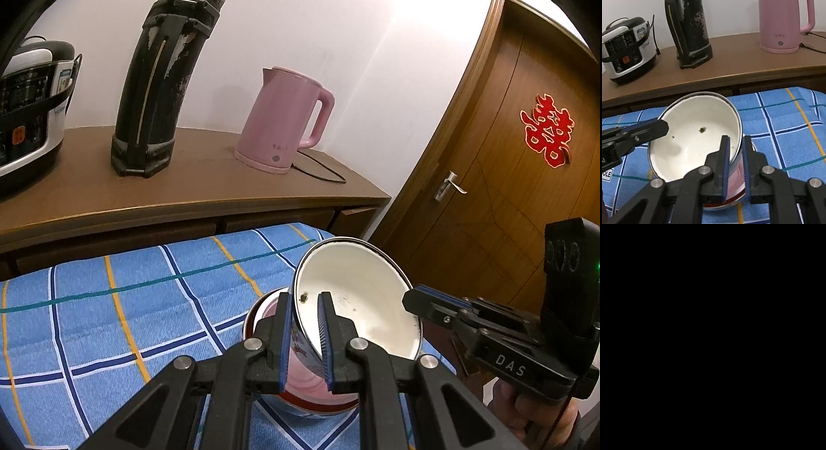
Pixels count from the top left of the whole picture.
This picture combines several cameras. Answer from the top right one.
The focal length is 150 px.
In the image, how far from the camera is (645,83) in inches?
17.30

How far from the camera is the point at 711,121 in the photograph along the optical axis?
178mm

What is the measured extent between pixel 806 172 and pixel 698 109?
195 millimetres

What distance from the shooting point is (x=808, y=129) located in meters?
0.257

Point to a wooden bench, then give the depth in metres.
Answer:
[738,75], 0.371 metres

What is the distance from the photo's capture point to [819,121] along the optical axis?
26.7cm

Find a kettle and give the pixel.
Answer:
(785, 19)

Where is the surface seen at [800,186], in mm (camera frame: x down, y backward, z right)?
(40, -65, 44)

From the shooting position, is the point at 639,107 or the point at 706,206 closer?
the point at 706,206

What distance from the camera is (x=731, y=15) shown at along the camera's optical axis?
599 mm

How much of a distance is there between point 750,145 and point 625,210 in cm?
8.9

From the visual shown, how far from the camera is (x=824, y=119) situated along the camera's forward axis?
29.9 cm

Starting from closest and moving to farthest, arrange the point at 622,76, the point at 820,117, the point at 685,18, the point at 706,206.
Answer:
the point at 706,206 < the point at 820,117 < the point at 685,18 < the point at 622,76

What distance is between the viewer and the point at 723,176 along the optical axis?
78 millimetres

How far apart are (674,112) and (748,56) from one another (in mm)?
348

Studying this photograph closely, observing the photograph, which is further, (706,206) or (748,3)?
(748,3)

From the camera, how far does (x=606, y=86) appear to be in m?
0.520

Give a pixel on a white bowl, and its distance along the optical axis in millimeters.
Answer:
(693, 143), 181 millimeters

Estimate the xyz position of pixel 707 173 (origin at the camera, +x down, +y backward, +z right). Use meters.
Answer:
(0.033, -0.078, -0.004)

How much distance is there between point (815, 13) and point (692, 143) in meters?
0.841
